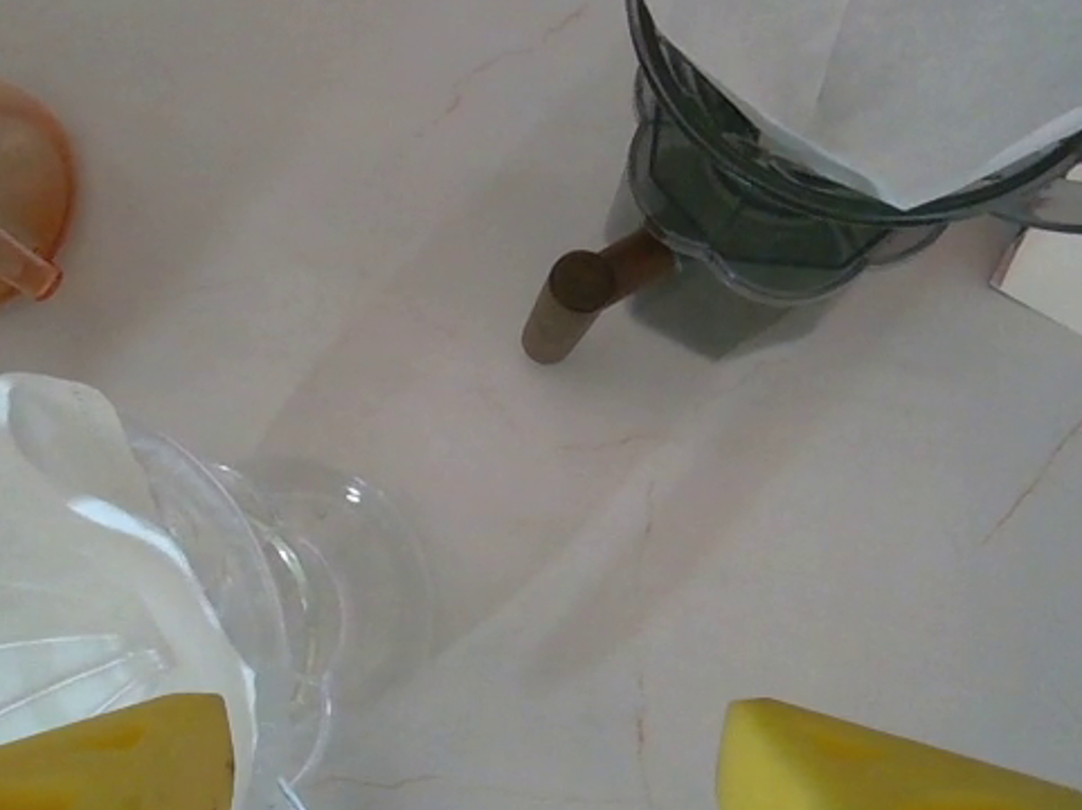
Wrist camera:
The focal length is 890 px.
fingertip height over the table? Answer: 24.5 centimetres
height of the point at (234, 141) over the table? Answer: 0.0 centimetres
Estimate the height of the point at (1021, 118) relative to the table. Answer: 18.1 centimetres
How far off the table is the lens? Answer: 34.2 centimetres
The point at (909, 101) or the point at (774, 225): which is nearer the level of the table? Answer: the point at (774, 225)
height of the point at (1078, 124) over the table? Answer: 18.2 centimetres
